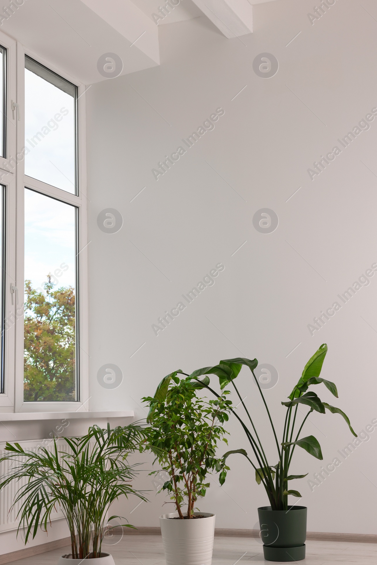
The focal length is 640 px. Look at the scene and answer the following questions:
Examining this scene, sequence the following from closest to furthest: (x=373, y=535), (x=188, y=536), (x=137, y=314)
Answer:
(x=188, y=536), (x=373, y=535), (x=137, y=314)

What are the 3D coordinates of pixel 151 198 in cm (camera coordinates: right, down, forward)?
(-27, -63, 477)

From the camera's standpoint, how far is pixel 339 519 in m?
3.95

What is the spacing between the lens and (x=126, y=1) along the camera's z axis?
4541 mm

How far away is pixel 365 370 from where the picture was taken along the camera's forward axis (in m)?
4.05

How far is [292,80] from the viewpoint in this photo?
4.46 metres

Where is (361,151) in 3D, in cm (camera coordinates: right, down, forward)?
(115, -87, 424)

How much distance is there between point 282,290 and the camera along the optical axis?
4.29m

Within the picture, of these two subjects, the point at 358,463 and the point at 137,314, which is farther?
the point at 137,314

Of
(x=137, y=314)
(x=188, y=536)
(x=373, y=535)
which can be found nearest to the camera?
(x=188, y=536)

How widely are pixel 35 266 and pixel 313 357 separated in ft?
6.53

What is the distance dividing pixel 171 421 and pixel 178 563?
658mm

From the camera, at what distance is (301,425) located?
371 cm

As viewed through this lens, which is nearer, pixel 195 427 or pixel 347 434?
pixel 195 427

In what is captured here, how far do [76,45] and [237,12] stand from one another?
114 cm

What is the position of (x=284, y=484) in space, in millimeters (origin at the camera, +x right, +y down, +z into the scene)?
(539, 1137, 3554)

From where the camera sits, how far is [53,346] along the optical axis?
447 cm

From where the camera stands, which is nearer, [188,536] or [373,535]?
[188,536]

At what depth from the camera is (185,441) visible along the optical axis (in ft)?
9.85

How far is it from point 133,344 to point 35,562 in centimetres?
166

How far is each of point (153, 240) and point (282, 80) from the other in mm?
1452

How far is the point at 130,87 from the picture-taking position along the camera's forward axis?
4.97 meters

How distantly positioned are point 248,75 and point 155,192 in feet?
3.52
